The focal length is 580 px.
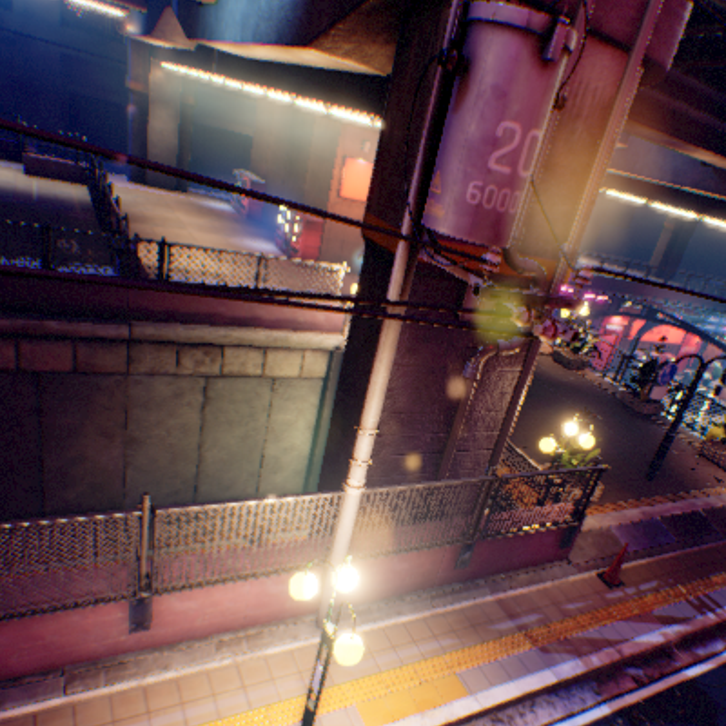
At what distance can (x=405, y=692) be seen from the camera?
700 cm

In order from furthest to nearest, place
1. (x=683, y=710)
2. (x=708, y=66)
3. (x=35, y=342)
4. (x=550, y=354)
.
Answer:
(x=550, y=354)
(x=35, y=342)
(x=708, y=66)
(x=683, y=710)

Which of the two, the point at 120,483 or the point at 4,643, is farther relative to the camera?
the point at 120,483

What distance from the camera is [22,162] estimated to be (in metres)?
33.3

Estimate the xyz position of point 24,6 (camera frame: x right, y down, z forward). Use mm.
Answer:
(-19508, -20582, 39798)

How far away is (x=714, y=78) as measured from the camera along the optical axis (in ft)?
46.3

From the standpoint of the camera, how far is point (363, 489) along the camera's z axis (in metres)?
6.95

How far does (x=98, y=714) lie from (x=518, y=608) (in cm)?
592

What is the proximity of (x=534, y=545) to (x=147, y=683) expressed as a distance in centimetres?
621

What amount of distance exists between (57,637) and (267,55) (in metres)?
12.0

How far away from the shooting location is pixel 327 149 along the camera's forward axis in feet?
84.5

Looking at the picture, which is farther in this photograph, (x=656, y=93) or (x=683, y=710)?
(x=656, y=93)

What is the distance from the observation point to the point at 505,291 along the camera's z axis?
13.8ft

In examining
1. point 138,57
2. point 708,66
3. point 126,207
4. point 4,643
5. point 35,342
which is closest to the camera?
point 4,643

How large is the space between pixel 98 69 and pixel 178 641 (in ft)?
145

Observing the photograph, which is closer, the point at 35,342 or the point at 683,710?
the point at 683,710

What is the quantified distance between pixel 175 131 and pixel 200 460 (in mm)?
22857

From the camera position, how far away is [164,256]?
16.2 m

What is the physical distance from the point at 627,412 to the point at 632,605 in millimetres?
9819

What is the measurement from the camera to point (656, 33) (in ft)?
26.3

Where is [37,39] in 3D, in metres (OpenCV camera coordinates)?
(-19.29, -19.18, 40.55)

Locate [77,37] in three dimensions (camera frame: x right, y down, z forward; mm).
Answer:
(-17270, -19751, 41194)

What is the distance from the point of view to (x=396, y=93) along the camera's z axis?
26.9 feet
